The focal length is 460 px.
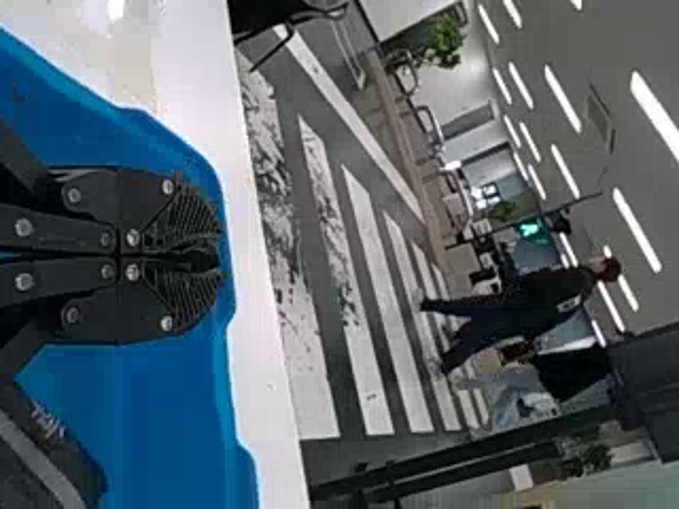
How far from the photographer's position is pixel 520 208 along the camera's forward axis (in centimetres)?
758.8

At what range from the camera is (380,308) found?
3434 millimetres

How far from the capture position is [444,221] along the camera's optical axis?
7.562 metres

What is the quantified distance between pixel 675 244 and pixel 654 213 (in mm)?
440

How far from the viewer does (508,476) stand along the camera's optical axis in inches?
219.80

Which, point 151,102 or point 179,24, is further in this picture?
point 179,24

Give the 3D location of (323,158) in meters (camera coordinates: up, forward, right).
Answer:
(0.745, 3.562, -0.117)

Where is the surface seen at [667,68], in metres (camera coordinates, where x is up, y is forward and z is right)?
(1.533, 3.593, 2.700)

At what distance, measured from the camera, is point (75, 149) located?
29.1 cm

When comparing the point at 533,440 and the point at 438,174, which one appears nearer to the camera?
the point at 533,440

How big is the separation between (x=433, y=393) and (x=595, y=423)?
278.3cm

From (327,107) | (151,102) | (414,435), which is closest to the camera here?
(151,102)

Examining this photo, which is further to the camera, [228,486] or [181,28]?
[181,28]

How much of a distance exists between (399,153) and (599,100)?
2.937m

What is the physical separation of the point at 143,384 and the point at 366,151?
5014 mm

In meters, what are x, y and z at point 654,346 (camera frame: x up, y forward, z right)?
(-0.270, 1.281, 0.920)

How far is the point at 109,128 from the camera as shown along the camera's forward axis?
0.285 meters

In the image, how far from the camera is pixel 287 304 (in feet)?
7.127

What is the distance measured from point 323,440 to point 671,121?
3.985 m

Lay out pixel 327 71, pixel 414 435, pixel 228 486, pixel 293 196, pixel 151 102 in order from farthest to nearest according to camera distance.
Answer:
pixel 327 71 → pixel 414 435 → pixel 293 196 → pixel 151 102 → pixel 228 486

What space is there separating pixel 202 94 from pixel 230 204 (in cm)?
14.8

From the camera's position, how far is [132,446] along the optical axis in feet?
0.889

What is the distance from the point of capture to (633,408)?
46.20 inches
